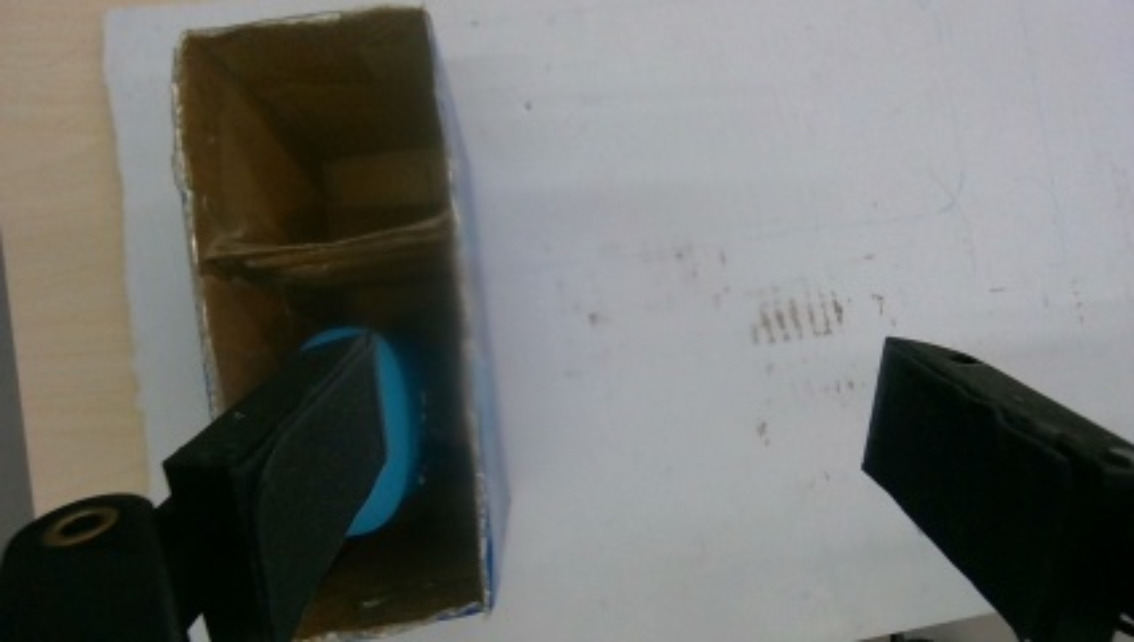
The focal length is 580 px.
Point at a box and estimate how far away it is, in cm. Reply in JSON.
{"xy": [319, 167], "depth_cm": 37.9}
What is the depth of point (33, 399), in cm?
38.7
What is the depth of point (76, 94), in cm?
38.9
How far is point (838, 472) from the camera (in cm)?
41.9
